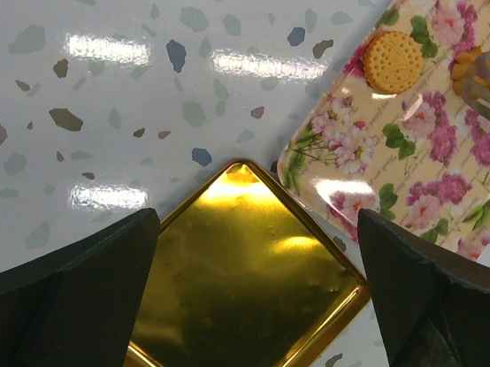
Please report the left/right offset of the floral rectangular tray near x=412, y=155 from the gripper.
0.126 m to the right
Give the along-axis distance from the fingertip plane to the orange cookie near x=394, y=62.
0.149 m
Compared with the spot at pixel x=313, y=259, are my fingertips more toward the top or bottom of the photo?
top
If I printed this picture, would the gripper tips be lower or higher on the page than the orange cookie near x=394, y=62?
lower
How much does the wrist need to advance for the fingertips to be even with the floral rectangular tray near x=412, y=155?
0.115 m
